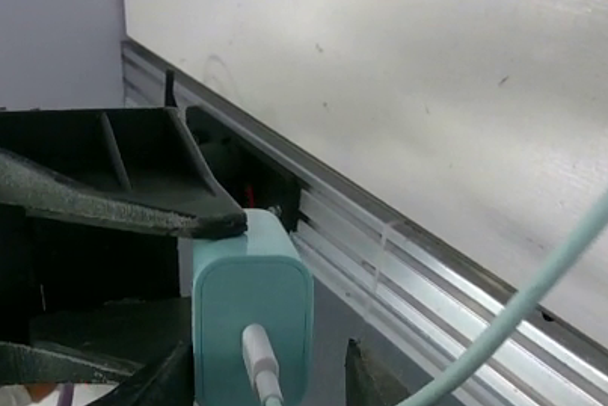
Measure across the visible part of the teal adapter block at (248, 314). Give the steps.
True span ~ 2.7 cm
Edge pixels: (193, 314), (313, 314)
Apparent span = 313 - 193 = 120 px
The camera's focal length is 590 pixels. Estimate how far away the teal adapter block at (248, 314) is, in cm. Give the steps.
Distance from the camera = focal length * true span / apparent span = 590 * 2.7 / 120 = 13.3 cm
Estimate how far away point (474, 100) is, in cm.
33.9
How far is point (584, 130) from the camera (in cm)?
29.0
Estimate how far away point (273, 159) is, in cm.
52.4
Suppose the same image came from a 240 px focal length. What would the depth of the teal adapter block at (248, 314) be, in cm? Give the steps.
Distance from the camera = focal length * true span / apparent span = 240 * 2.7 / 120 = 5.4 cm
